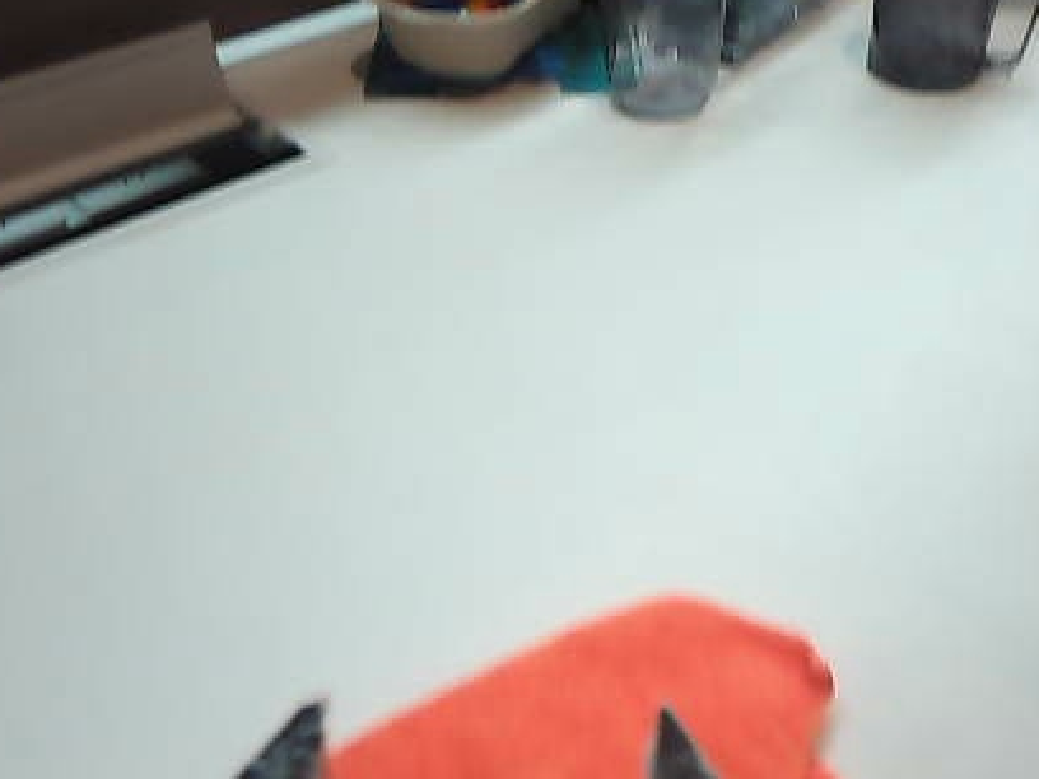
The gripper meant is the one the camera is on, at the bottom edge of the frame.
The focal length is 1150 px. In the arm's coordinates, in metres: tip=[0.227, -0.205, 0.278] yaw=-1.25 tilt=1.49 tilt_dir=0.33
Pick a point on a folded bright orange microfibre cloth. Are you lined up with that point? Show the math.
Folded bright orange microfibre cloth: pixel (569, 762)
Spot straight below the gripper: below the picture
Gap right in the picture ≈ -0.016 m
Gap up in the picture ≈ 0.155 m
Picture right, in the arm's axes = (cos(yaw), sin(yaw)) = (cos(-1.25), sin(-1.25)) = (0.315, -0.949)
Picture up, in the arm's axes = (-sin(yaw), cos(yaw)) = (0.949, 0.315)
Move = gap right × picture right + gap up × picture up = -0.016 × (0.315, -0.949) + 0.155 × (0.949, 0.315) = (0.142, 0.064) m
Goal = tip + move = (0.227, -0.205) + (0.142, 0.064) = (0.369, -0.141) m
Length of the move = √(0.142² + 0.064²) = 0.156 m
Lined up (within 0.02 m)? 0.156 ≥ 0.02, so no
